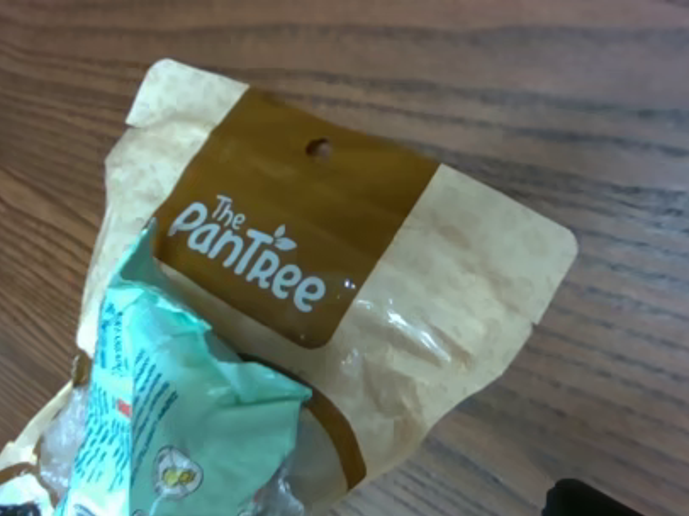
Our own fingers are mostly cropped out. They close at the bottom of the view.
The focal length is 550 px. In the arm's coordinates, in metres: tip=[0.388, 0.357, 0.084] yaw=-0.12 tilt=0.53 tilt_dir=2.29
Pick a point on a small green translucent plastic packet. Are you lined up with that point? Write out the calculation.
Small green translucent plastic packet: pixel (192, 415)
Spot straight below the gripper: (366, 417)
Gap right in the picture ≈ -0.026 m
Gap up in the picture ≈ 0.010 m
Picture right, in the arm's axes = (cos(yaw), sin(yaw)) = (cos(-0.12), sin(-0.12)) = (0.993, -0.120)
Picture up, in the arm's axes = (-sin(yaw), cos(yaw)) = (0.120, 0.993)
Move = gap right × picture right + gap up × picture up = -0.026 × (0.993, -0.120) + 0.010 × (0.120, 0.993) = (-0.025, 0.013) m
Target = tip + move = (0.388, 0.357) + (-0.025, 0.013) = (0.363, 0.370) m
Length of the move = √((-0.025)² + 0.013²) = 0.028 m
Lined up (within 0.02 m)? 0.028 ≥ 0.02, so no
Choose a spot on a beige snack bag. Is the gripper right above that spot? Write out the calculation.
Beige snack bag: pixel (370, 272)
Spot straight below the gripper: (366, 417)
Gap right in the picture ≈ -0.002 m
Gap up in the picture ≈ 0.039 m
Picture right, in the arm's axes = (cos(yaw), sin(yaw)) = (cos(-0.12), sin(-0.12)) = (0.993, -0.120)
Picture up, in the arm's axes = (-sin(yaw), cos(yaw)) = (0.120, 0.993)
Move = gap right × picture right + gap up × picture up = -0.002 × (0.993, -0.120) + 0.039 × (0.120, 0.993) = (0.003, 0.039) m
Target = tip + move = (0.388, 0.357) + (0.003, 0.039) = (0.391, 0.396) m
Length of the move = √(0.003² + 0.039²) = 0.039 m
Lined up (within 0.02 m)? 0.039 ≥ 0.02, so no
